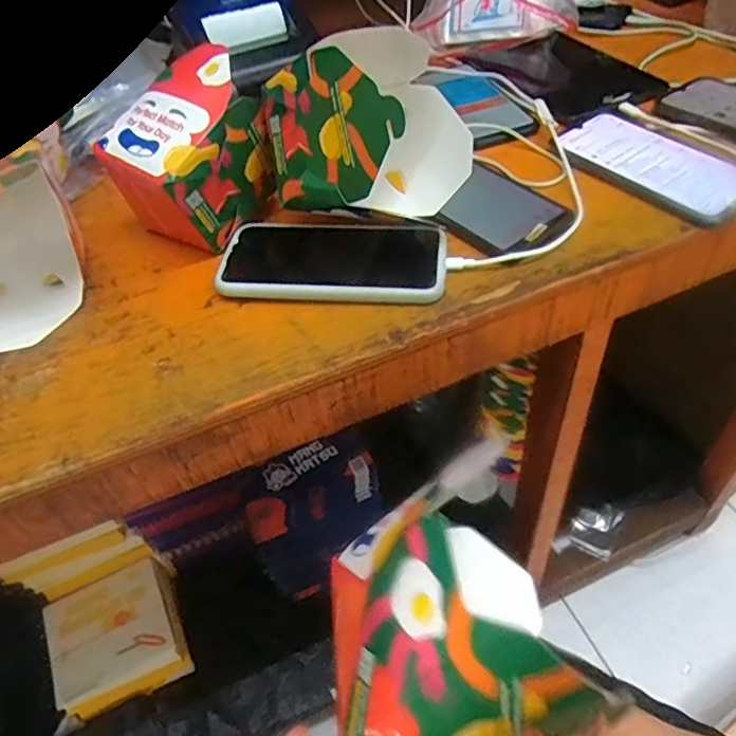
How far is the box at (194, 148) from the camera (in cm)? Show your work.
Endpoints: (133, 212), (257, 101)
True size ~ 13.1 cm
Size in the image = sqrt((257 - 133)**2 + (212 - 101)**2) = 166 px
Focal length ~ 590 px
Depth = focal length * true size / size in the image = 590 * 13.1 / 166 = 46.6 cm
